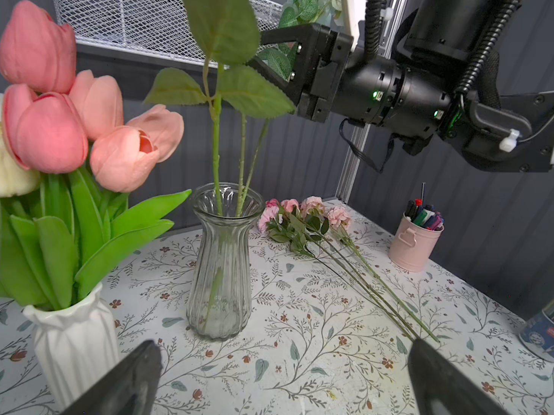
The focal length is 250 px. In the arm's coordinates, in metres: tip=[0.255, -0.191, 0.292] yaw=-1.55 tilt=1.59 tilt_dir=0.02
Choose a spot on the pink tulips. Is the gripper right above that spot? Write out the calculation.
Pink tulips: at (44, 134)
Spot straight below the gripper: below the image
Offset right in the image ~ -0.134 m
Offset up in the image ~ 0.074 m
Image right, in the arm's axes = (cos(yaw), sin(yaw)) = (cos(-1.55), sin(-1.55)) = (0.021, -1.000)
Image up, in the arm's axes = (-sin(yaw), cos(yaw)) = (1.000, 0.021)
Move = offset right * image right + offset up * image up = -0.134 * (0.021, -1.000) + 0.074 * (1.000, 0.021) = (0.071, 0.136) m
Target = tip + move = (0.255, -0.191) + (0.071, 0.136) = (0.326, -0.055) m
Length of the move = sqrt(0.071**2 + 0.136**2) = 0.153 m
Lined up (within 0.02 m)? 0.153 >= 0.02, so no
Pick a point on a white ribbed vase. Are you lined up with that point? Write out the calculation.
White ribbed vase: at (76, 346)
Spot straight below the gripper: below the image
Offset right in the image ~ -0.156 m
Offset up in the image ~ 0.080 m
Image right, in the arm's axes = (cos(yaw), sin(yaw)) = (cos(-1.55), sin(-1.55)) = (0.021, -1.000)
Image up, in the arm's axes = (-sin(yaw), cos(yaw)) = (1.000, 0.021)
Move = offset right * image right + offset up * image up = -0.156 * (0.021, -1.000) + 0.080 * (1.000, 0.021) = (0.077, 0.158) m
Target = tip + move = (0.255, -0.191) + (0.077, 0.158) = (0.332, -0.033) m
Length of the move = sqrt(0.077**2 + 0.158**2) = 0.176 m
Lined up (within 0.02 m)? 0.176 >= 0.02, so no
